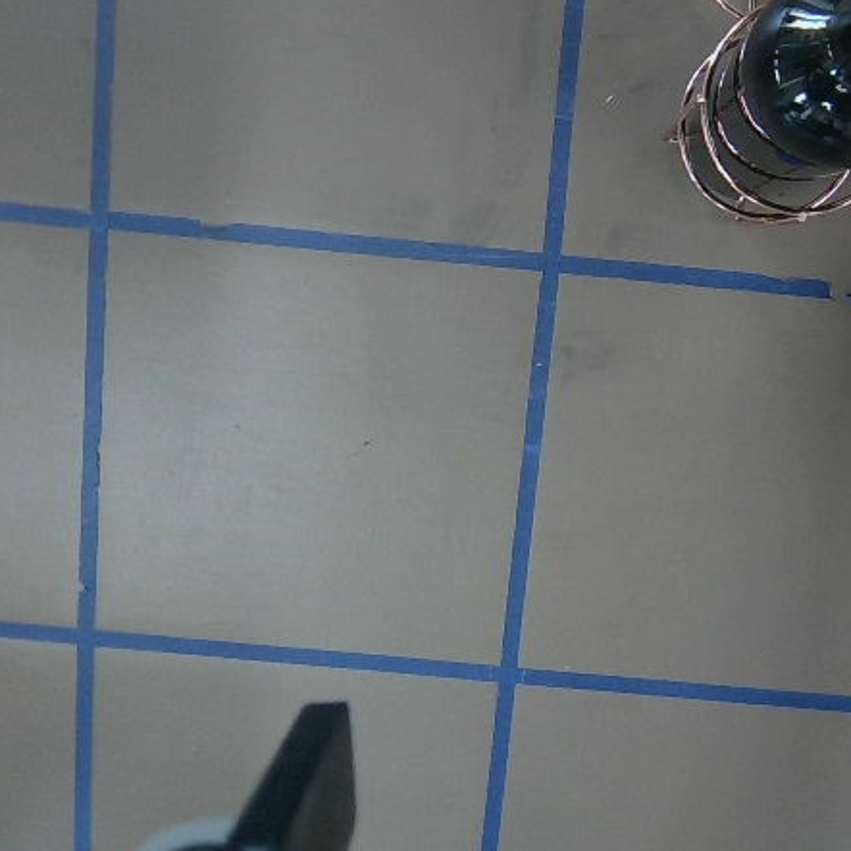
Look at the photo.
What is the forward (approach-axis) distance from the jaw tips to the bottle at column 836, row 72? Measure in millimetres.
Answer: 150
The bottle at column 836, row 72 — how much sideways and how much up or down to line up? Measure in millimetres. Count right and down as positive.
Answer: [+82, -151]
